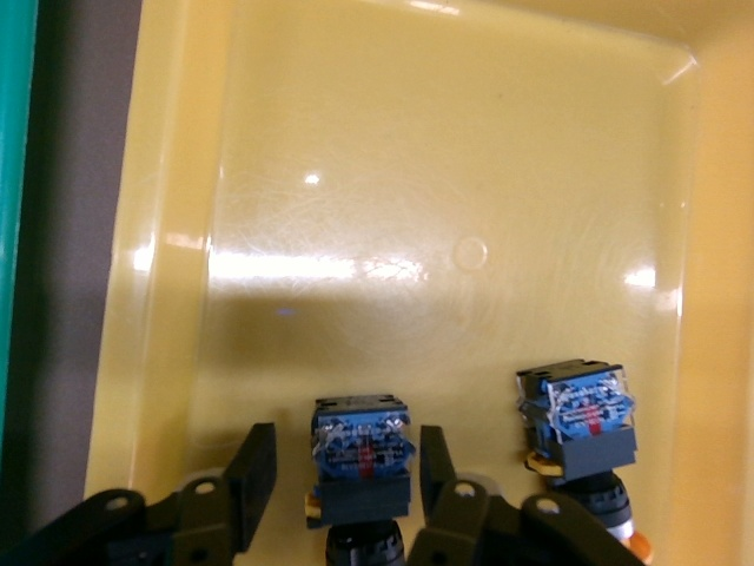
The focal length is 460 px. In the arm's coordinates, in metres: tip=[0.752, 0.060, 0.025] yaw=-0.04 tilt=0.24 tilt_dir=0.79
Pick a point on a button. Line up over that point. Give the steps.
Button: pixel (362, 455)
Going straight down, the gripper lands at: (350, 451)
Gap right in the image ≈ 0.004 m
Gap up in the image ≈ -0.002 m
Image right, in the arm's axes = (cos(yaw), sin(yaw)) = (cos(-0.04), sin(-0.04)) = (0.999, -0.040)
Image up, in the arm's axes = (-sin(yaw), cos(yaw)) = (0.040, 0.999)
Move = gap right · image right + gap up · image up = 0.004 · (0.999, -0.040) + (-0.002) · (0.040, 0.999) = (0.004, -0.002) m
Target = tip + move = (0.752, 0.060) + (0.004, -0.002) = (0.756, 0.058) m
Length of the move = √(0.004² + (-0.002)²) = 0.004 m
Lined up to begin with (within 0.02 m)? 0.004 < 0.02, so yes
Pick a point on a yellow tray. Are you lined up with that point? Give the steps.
Yellow tray: pixel (412, 178)
Going straight down, the gripper lands at: (350, 451)
Gap right in the image ≈ 0.030 m
Gap up in the image ≈ 0.106 m
Image right, in the arm's axes = (cos(yaw), sin(yaw)) = (cos(-0.04), sin(-0.04)) = (0.999, -0.040)
Image up, in the arm's axes = (-sin(yaw), cos(yaw)) = (0.040, 0.999)
Move = gap right · image right + gap up · image up = 0.030 · (0.999, -0.040) + 0.106 · (0.040, 0.999) = (0.034, 0.105) m
Target = tip + move = (0.752, 0.060) + (0.034, 0.105) = (0.786, 0.165) m
Length of the move = √(0.034² + 0.105²) = 0.110 m
Lined up (within 0.02 m)? 0.110 ≥ 0.02, so no
